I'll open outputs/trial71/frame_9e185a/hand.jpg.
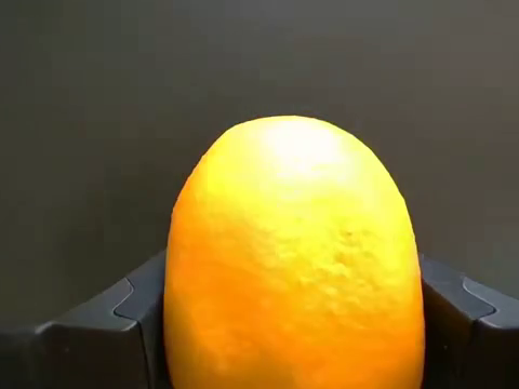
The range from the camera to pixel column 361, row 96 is 8.5 in.
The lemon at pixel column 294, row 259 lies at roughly 2.4 in from the camera.
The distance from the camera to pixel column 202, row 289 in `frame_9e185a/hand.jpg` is 2.4 in.
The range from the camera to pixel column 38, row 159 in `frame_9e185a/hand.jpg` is 6.8 in.
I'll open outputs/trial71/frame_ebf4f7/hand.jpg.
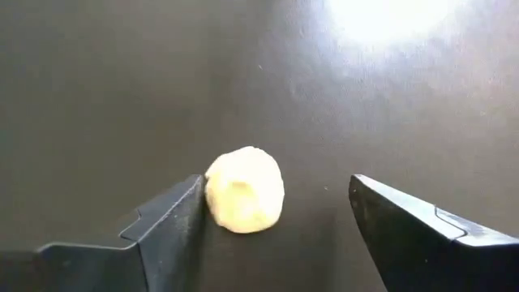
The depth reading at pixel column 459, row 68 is 6.1 in.
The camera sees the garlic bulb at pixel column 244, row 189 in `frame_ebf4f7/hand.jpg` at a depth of 4.3 in.
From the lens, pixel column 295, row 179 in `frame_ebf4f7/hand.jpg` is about 4.7 in away.
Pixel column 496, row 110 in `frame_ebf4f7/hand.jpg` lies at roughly 5.6 in from the camera.
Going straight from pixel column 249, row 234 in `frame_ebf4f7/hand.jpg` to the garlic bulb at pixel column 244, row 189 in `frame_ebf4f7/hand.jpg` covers 0.7 in.
